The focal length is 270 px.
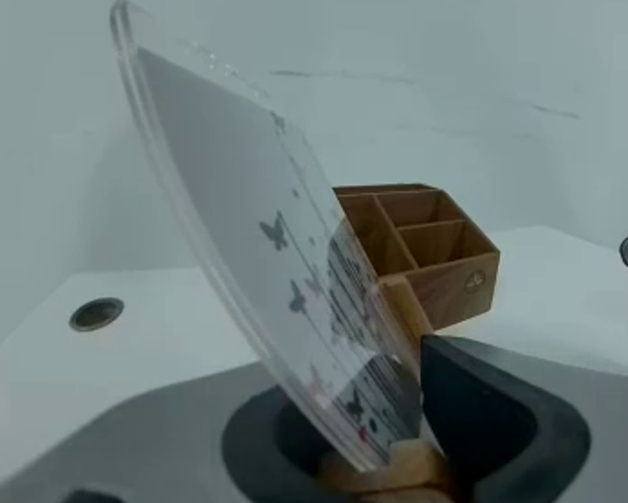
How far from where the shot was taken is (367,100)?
1.713ft

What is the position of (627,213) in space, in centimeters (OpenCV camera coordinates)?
(151.7, -12.0, 77.4)

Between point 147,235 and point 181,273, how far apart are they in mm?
258

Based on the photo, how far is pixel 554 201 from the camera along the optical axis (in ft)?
2.22

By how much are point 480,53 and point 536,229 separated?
482 millimetres

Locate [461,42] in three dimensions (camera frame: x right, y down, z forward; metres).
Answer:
(0.333, -0.514, 0.476)

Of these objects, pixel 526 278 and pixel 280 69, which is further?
pixel 280 69

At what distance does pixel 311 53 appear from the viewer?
18.72 inches

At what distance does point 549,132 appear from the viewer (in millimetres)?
583

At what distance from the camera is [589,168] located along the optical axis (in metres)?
0.65

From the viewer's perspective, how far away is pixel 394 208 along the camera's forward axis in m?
0.30

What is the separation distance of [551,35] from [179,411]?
1.15 metres

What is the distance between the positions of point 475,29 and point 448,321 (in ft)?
2.35

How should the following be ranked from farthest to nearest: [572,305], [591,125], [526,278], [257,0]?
[591,125] → [257,0] → [526,278] → [572,305]

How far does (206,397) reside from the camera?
0.693 ft

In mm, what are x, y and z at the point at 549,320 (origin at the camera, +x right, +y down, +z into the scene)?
(247, 88, 226)

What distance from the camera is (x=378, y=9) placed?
442 millimetres

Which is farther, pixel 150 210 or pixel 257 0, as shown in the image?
pixel 150 210

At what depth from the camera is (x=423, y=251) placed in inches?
10.61

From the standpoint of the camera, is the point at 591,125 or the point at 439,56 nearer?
the point at 439,56

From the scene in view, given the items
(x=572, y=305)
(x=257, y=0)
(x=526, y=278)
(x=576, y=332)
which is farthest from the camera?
(x=257, y=0)

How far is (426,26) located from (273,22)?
1.151ft

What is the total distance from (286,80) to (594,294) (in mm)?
648
